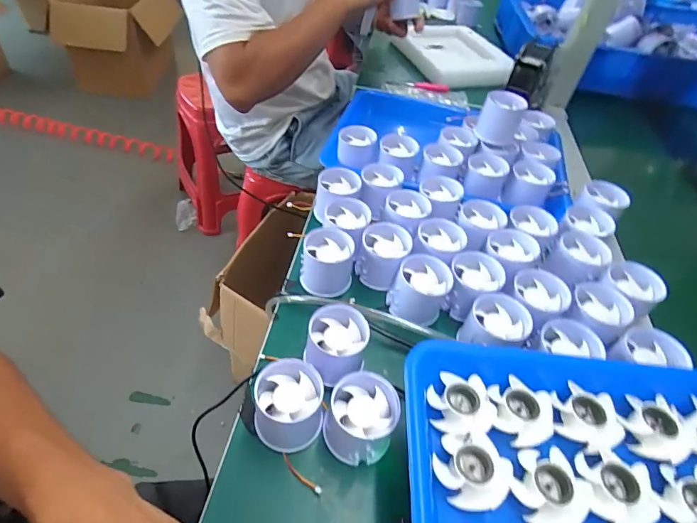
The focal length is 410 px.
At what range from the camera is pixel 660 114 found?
900mm

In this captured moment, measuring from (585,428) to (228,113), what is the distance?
2.988 feet

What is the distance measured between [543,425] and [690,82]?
89.3 cm

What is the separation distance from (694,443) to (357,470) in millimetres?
230

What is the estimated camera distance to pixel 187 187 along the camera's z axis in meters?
1.64

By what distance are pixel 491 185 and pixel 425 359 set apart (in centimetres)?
33.4

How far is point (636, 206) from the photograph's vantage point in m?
1.07

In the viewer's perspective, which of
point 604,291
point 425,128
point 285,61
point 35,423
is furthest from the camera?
point 425,128

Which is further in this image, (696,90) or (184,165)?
(184,165)

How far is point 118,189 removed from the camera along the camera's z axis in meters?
1.85

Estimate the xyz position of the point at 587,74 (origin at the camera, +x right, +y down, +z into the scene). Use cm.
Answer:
(45.9, -36.1, 82.4)

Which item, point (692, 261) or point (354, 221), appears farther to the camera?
point (692, 261)

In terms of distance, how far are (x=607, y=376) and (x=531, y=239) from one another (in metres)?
0.18

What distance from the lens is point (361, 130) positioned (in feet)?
1.89

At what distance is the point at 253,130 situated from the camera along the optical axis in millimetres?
940

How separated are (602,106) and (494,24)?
14.70 inches

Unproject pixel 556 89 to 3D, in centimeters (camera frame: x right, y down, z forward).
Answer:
(37.9, -31.5, 78.0)

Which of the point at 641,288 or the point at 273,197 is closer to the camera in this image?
the point at 641,288

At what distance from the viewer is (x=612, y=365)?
31.7cm

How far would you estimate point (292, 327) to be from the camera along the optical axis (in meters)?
0.41

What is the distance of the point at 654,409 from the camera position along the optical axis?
0.30 m

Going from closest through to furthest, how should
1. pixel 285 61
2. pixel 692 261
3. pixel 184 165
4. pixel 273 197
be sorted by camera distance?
pixel 285 61
pixel 692 261
pixel 273 197
pixel 184 165

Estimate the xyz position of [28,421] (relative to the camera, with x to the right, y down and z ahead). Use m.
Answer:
(-0.205, 0.103, 0.255)
